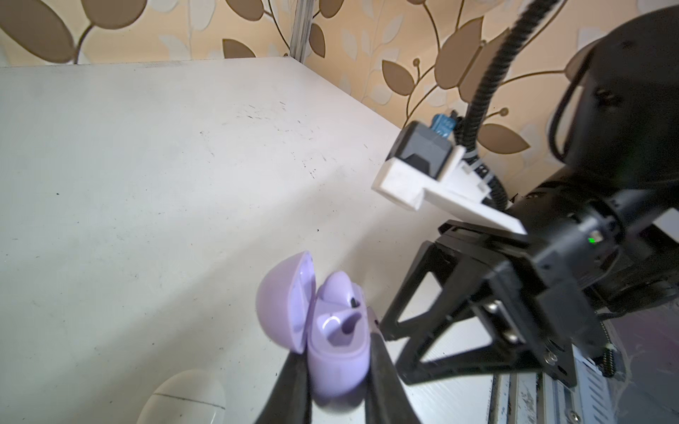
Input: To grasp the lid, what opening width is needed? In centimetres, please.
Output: 2.0 centimetres
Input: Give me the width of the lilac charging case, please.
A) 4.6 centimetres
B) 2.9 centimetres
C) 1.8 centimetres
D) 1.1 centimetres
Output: A
